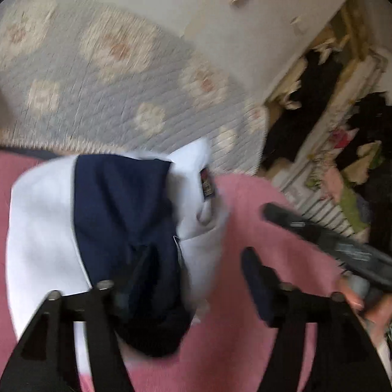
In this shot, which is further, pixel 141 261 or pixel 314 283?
pixel 314 283

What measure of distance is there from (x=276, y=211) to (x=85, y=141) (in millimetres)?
394

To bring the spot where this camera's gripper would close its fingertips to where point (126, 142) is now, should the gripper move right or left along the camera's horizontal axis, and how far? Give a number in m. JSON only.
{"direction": "left", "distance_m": 0.172}

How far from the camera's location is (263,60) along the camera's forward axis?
59.1cm

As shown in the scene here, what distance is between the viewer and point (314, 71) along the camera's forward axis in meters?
0.728

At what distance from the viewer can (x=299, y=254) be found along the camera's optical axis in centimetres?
42.5

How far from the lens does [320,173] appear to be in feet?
4.037

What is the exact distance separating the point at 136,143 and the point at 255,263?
1.413ft

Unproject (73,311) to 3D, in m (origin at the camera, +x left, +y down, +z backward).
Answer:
(0.056, 0.052, -0.058)

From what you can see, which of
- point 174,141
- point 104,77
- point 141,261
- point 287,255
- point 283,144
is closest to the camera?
point 141,261

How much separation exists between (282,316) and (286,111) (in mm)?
1241

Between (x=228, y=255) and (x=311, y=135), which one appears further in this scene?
(x=311, y=135)

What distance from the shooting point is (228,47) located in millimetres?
505

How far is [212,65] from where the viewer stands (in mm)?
475

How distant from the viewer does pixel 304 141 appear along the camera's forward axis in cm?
118.1

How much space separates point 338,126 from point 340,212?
29.11 inches

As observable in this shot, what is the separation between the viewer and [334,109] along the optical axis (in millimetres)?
1163

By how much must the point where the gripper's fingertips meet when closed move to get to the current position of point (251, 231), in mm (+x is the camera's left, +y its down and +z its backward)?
(-139, 48, -306)

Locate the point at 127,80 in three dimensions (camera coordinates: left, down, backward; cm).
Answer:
(16.7, -28.4, -36.7)

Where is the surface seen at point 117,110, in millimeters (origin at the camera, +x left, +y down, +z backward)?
(189, -208, -388)

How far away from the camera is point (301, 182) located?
1428 millimetres

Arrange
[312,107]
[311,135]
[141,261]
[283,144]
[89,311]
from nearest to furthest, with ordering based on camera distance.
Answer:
1. [89,311]
2. [141,261]
3. [312,107]
4. [283,144]
5. [311,135]

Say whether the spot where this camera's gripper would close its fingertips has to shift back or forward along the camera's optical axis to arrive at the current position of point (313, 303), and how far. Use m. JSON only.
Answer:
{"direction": "back", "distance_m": 0.064}

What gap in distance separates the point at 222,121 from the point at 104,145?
0.400m

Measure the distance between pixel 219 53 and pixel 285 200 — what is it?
1.917 ft

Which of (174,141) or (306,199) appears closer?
(174,141)

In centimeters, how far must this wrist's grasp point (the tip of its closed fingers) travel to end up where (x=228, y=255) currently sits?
24.5
